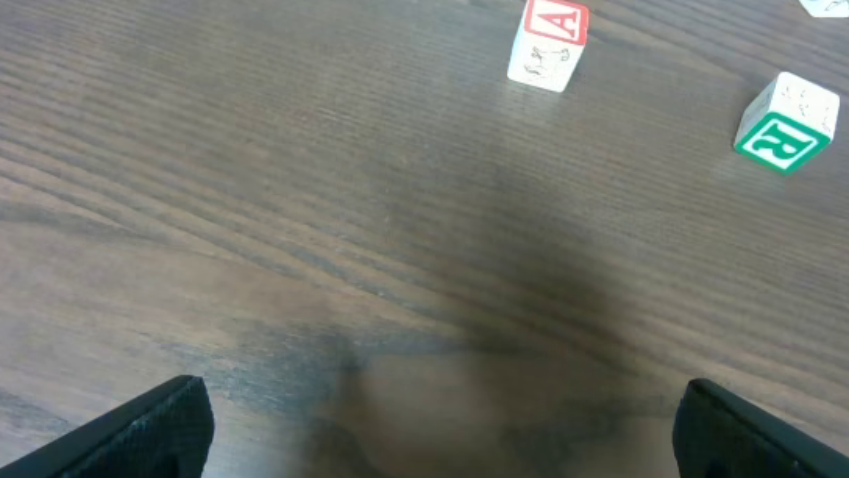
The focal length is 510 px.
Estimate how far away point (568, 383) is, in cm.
18.6
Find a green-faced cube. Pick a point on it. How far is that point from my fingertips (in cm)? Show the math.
Where the fingertips would meet: at (434, 405), depth ≈ 9.5 cm
Green-faced cube: at (790, 116), depth ≈ 22.6 cm
Forward = object depth − fingertip depth = 22.6 − 9.5 = 13.1 cm
Right of the fingertips ≈ 15.9 cm
Down from the fingertips ≈ -8.3 cm
Distance = √(forward² + right² + down²) = √(13.1² + 15.9² + (-8.3)²) = 22.2 cm
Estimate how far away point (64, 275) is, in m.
0.181
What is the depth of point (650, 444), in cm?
17.9
